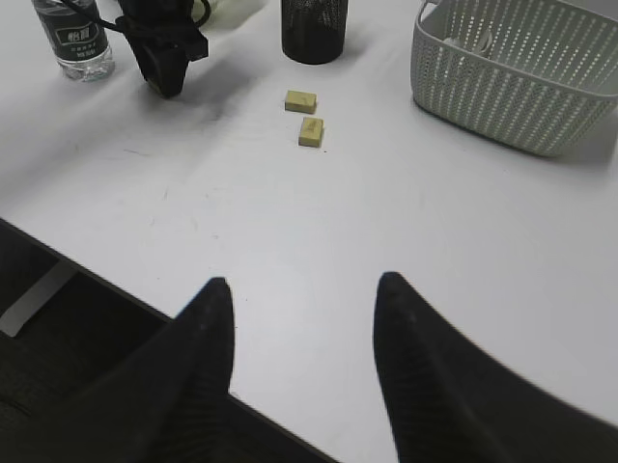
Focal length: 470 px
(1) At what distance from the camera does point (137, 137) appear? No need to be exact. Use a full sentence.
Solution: Point (137, 137) sits 48 centimetres from the camera.
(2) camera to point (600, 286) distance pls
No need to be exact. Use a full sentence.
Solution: The image puts point (600, 286) at a depth of 39 centimetres.
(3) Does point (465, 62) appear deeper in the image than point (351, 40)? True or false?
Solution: false
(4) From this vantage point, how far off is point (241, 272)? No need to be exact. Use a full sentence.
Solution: The estimated depth of point (241, 272) from the camera is 39 centimetres.
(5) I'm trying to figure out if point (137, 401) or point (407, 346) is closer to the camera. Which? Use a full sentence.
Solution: Of point (137, 401) and point (407, 346), the shallower in depth is point (137, 401).
